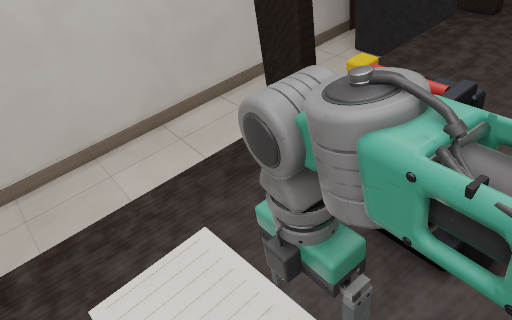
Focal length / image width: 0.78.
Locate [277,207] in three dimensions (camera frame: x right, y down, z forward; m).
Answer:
(0.019, 0.042, 0.350)

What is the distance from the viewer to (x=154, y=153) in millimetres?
2542

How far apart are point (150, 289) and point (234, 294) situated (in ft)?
0.552

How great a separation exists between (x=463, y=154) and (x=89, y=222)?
2191 millimetres

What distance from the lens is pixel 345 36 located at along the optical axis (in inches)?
138.87

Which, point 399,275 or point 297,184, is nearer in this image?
point 297,184

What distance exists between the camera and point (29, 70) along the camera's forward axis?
2.162m

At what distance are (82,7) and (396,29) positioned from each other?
2.080 metres

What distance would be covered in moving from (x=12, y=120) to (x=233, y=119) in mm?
1298

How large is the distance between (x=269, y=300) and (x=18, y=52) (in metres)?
2.044

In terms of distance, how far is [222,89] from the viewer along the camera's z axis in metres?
3.001

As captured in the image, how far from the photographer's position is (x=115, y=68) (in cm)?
245.0

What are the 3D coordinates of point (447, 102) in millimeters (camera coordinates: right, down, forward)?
(106, -32, 221)

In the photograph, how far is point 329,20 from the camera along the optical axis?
343.7 centimetres

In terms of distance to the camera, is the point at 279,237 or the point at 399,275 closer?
the point at 279,237

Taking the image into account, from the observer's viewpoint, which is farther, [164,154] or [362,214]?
[164,154]

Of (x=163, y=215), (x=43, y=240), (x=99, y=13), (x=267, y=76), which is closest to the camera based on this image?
(x=163, y=215)

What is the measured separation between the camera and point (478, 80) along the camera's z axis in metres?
1.194

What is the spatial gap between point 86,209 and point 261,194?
159.4cm

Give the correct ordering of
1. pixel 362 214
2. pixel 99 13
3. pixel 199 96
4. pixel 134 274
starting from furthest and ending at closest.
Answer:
pixel 199 96
pixel 99 13
pixel 134 274
pixel 362 214

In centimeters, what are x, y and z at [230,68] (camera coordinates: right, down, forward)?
(-19.1, -68.4, 299.2)

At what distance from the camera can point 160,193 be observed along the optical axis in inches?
39.57

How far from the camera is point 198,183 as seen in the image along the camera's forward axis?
1014 mm
